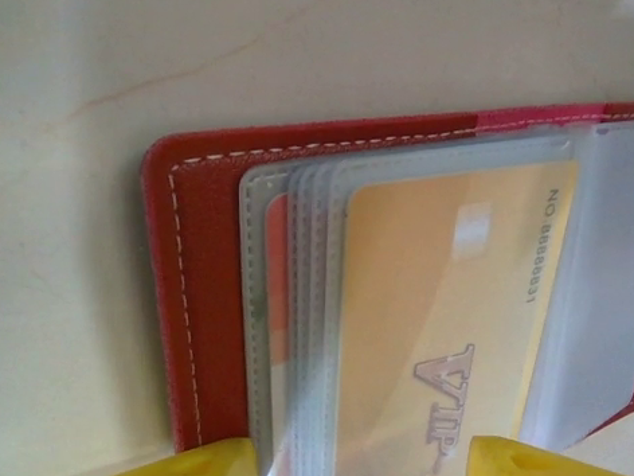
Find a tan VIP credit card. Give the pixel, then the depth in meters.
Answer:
(443, 350), 0.107 meters

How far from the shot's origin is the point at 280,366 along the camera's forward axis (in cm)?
8.8

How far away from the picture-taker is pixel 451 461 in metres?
0.12

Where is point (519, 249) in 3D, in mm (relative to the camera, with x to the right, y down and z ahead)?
(43, 2, 110)

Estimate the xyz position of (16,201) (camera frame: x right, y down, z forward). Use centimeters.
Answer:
(-3.7, -0.4, 6.7)

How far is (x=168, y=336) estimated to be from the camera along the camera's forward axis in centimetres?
7.8

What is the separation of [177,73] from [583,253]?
0.11 meters

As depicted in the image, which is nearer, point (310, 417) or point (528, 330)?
point (310, 417)

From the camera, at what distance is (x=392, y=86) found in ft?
0.30

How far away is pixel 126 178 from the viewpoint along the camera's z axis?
0.07m

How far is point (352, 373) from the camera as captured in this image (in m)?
0.10

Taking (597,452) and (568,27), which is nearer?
(568,27)

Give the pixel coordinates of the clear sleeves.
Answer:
[290, 350]

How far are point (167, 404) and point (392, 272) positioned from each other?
4.4cm

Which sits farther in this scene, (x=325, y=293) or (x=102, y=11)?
(x=325, y=293)

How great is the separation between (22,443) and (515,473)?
7.0cm

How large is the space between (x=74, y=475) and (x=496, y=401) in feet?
0.30

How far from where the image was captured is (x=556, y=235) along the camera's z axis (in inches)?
4.57

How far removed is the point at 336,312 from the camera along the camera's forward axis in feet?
0.29
